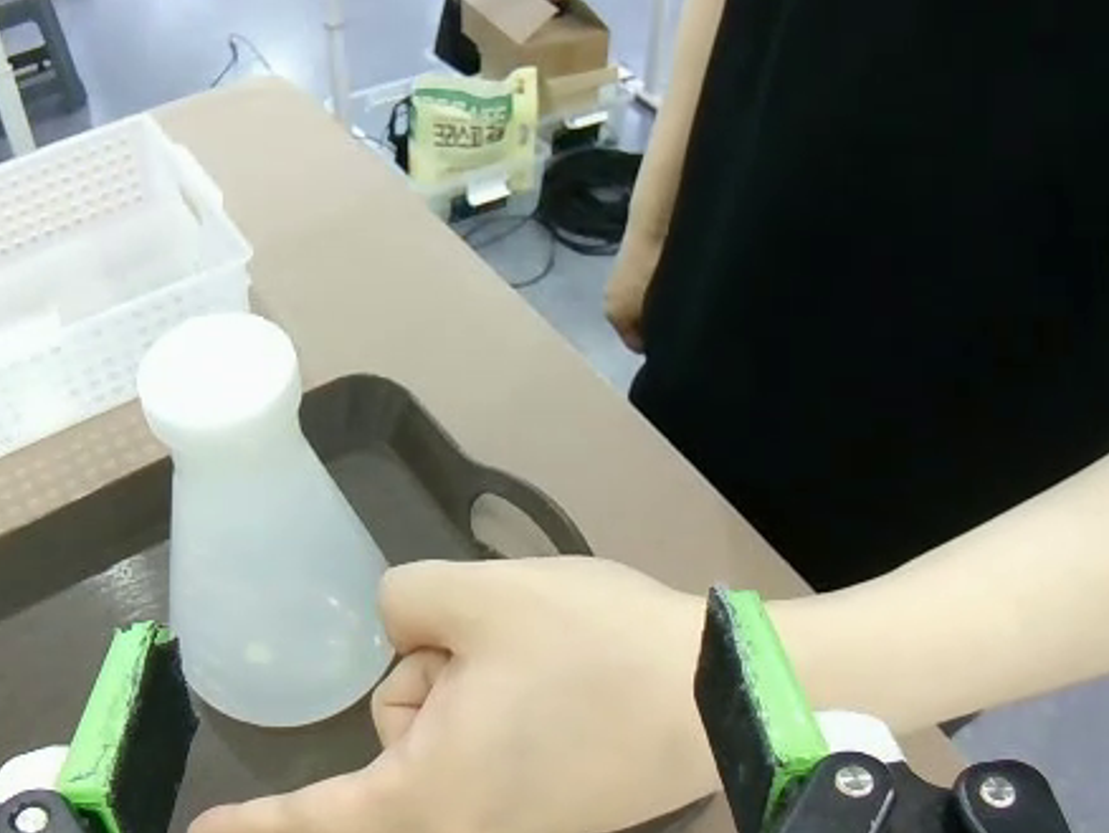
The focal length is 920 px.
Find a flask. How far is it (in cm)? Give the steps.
Pixel: (277, 560)
Endpoints: (174, 531), (347, 506)
Size in pixels = √((347 - 174)² + (531 - 506)²) = 175 px
Physical size ≈ 6.4 cm
Distance from the camera = focal length · physical size / size in pixels = 920 · 6.4 / 175 = 33.6 cm
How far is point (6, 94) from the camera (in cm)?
188.9
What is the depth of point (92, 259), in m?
0.612
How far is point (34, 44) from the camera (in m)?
2.669
